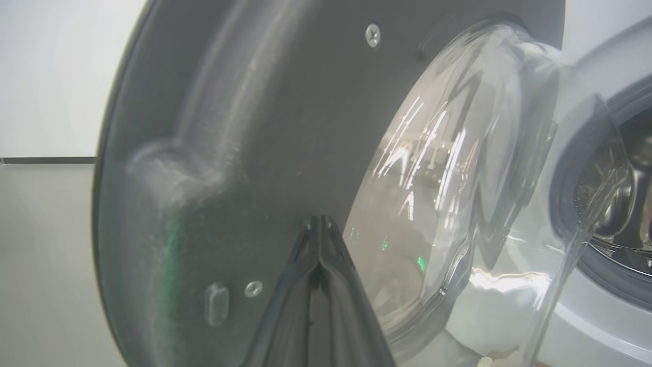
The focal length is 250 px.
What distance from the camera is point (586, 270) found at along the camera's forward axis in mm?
375

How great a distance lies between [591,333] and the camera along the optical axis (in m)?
0.367

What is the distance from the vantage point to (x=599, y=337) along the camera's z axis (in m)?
0.360
